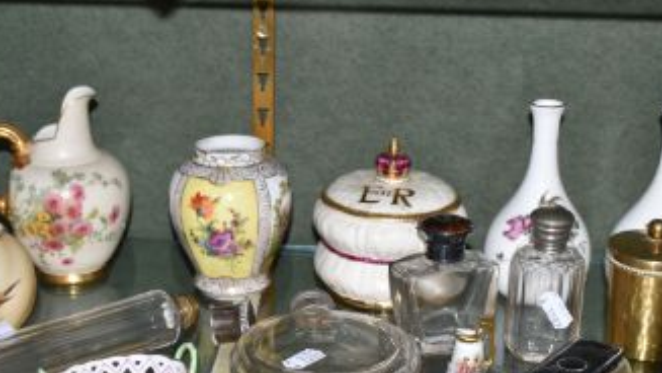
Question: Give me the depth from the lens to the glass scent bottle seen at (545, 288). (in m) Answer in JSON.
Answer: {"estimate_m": 1.30}

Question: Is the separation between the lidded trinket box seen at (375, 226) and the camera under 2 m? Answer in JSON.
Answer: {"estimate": true}

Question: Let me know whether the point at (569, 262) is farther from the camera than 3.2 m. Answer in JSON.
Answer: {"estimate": false}

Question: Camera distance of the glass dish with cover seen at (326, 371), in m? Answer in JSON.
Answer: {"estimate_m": 1.23}

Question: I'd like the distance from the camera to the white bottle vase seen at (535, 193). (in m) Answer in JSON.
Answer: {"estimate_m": 1.36}

